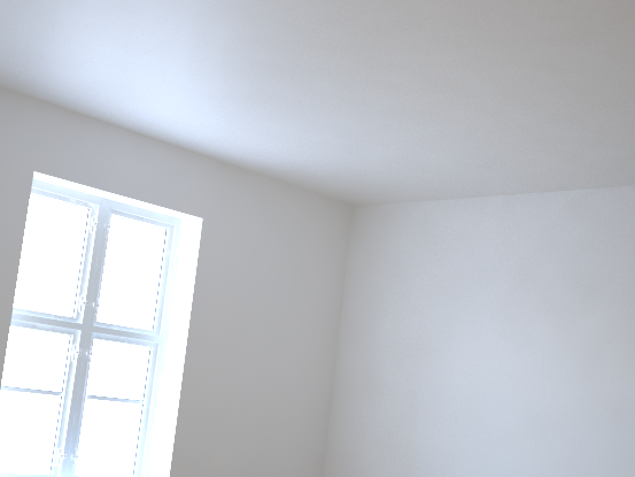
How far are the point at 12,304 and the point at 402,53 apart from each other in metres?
2.55

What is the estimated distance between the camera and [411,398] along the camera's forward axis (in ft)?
22.0

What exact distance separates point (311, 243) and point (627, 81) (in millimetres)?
3214

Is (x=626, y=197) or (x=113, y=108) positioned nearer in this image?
(x=113, y=108)

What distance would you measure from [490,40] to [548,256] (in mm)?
2506

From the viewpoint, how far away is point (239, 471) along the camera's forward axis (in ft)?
21.4

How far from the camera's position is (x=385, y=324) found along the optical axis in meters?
6.99

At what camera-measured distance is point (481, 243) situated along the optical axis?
657 cm

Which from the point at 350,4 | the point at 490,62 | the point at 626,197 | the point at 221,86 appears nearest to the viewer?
the point at 350,4

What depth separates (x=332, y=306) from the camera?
7.22m

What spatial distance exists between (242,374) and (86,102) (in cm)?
207

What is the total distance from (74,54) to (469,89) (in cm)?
182

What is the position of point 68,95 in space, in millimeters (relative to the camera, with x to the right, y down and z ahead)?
(-1318, -752, 5425)

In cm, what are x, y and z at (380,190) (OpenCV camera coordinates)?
(42, -32, 679)

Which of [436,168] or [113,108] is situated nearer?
[113,108]

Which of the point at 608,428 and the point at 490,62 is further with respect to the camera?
the point at 608,428

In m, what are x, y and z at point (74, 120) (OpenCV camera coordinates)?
(-1.36, -0.66, 5.73)

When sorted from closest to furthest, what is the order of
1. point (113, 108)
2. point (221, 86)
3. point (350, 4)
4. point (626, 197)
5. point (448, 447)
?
point (350, 4) < point (221, 86) < point (113, 108) < point (626, 197) < point (448, 447)

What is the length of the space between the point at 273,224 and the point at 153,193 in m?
1.01

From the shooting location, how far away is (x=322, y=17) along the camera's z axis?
3957 millimetres

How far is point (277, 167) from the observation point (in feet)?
21.3

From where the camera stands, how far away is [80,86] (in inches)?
206

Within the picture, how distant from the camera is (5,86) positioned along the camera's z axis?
5.39 metres
